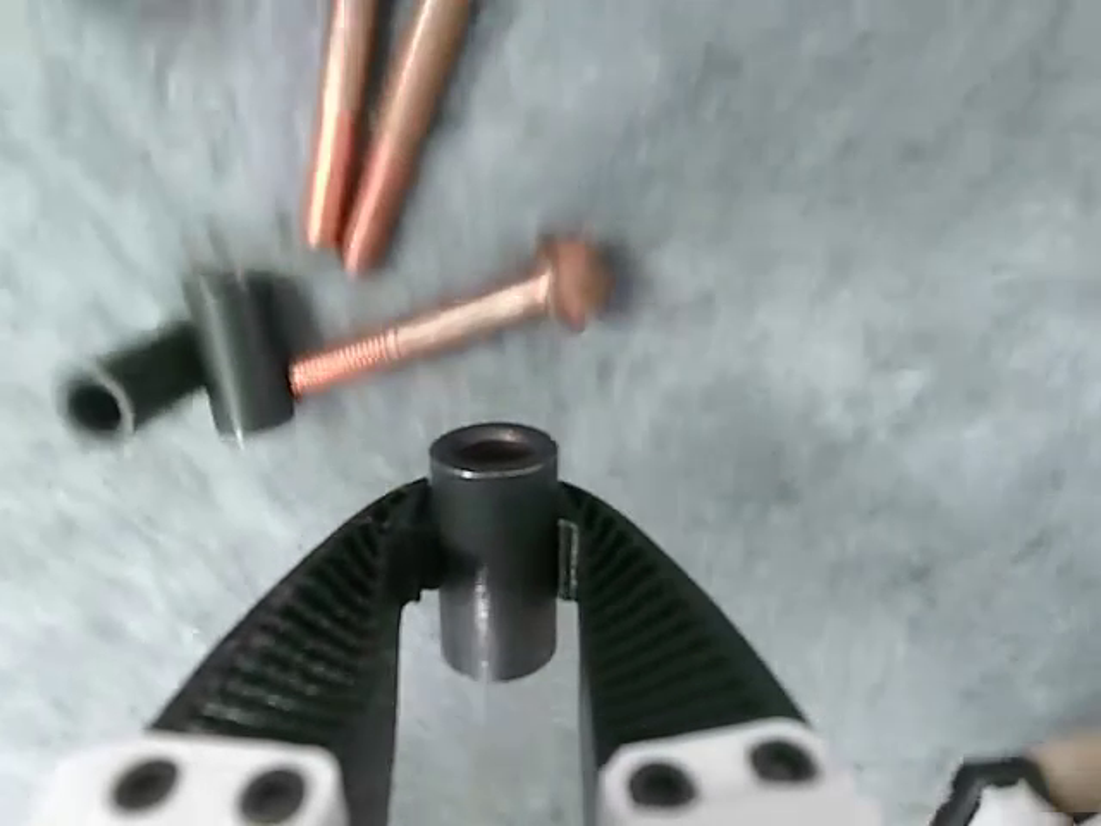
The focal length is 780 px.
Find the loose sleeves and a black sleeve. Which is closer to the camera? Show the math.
Loose sleeves: at (234, 355), depth ≈ 15.9 cm
Black sleeve: at (496, 553), depth ≈ 12.2 cm
Compare the depths: 12.2 < 15.9
Closer to the camera: black sleeve
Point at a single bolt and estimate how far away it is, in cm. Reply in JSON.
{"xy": [446, 322], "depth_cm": 15.7}
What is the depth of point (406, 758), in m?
0.217
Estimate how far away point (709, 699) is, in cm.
8.7
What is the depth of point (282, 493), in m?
0.185
